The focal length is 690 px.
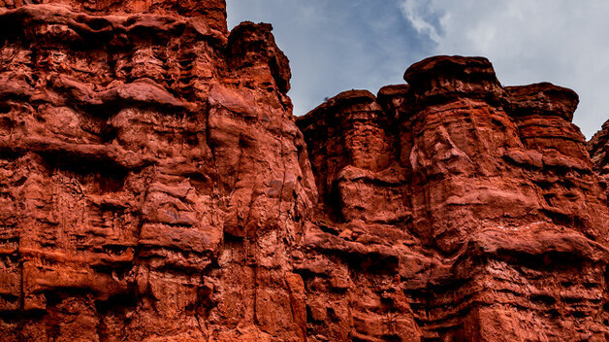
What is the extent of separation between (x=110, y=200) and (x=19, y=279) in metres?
2.77

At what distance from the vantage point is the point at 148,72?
59.8 feet

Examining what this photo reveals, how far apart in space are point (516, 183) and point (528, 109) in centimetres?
360

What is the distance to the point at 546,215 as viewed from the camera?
72.8 feet

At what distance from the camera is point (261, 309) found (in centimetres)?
1685

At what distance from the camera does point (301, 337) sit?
17.2 metres

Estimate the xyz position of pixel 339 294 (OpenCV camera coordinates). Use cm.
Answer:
(93, 334, 1901)

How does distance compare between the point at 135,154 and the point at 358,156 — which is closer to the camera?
the point at 135,154

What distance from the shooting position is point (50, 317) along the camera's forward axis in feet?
49.2

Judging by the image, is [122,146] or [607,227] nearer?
[122,146]

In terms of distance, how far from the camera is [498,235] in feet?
67.8

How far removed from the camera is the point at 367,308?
64.2ft

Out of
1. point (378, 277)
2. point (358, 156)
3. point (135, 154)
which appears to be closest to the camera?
point (135, 154)

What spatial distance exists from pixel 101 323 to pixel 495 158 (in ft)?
43.5

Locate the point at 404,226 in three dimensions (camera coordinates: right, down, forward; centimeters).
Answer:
(317, 178, 2265)

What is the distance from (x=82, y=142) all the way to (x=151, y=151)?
68.3 inches

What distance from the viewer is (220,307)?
1633 cm

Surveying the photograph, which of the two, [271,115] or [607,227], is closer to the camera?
[271,115]

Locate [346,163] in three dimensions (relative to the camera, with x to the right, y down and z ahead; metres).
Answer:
(1.42, -0.26, 24.25)

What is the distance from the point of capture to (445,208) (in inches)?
862

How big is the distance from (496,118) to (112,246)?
1340 centimetres

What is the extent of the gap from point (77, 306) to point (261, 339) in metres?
4.32

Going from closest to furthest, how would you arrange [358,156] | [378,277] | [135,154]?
[135,154] < [378,277] < [358,156]
